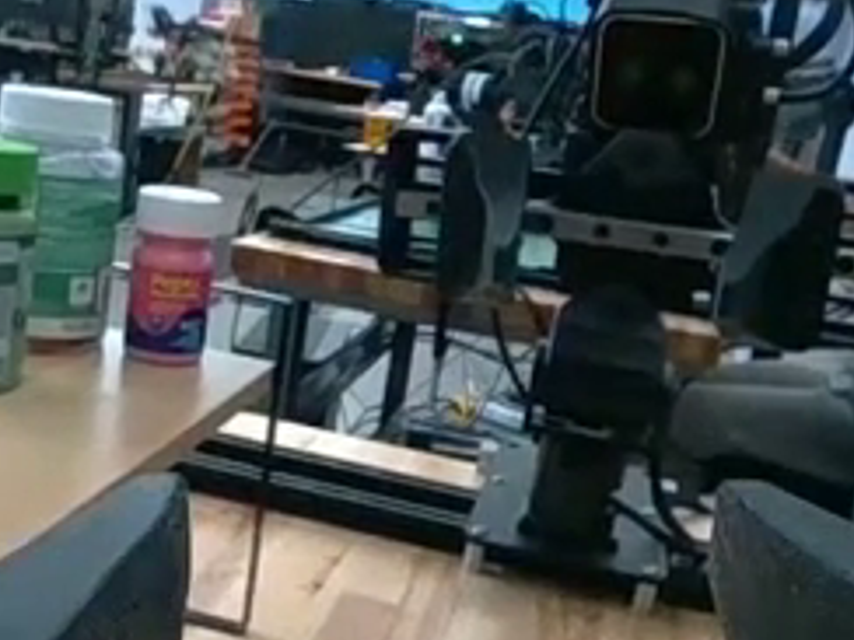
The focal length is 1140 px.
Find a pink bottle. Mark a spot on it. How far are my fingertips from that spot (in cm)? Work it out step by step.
Where the fingertips would meet: at (476, 536), depth ≈ 11.0 cm
Pink bottle: at (180, 211), depth ≈ 51.0 cm
Forward = object depth − fingertip depth = 51.0 − 11.0 = 40.0 cm
Right of the fingertips ≈ -9.6 cm
Down from the fingertips ≈ -7.6 cm
Straight-line distance = √(forward² + right² + down²) = √(40.0² + (-9.6)² + (-7.6)²) = 41.8 cm
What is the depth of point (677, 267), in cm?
41.4
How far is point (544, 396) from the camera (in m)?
0.703
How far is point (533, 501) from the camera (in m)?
0.736
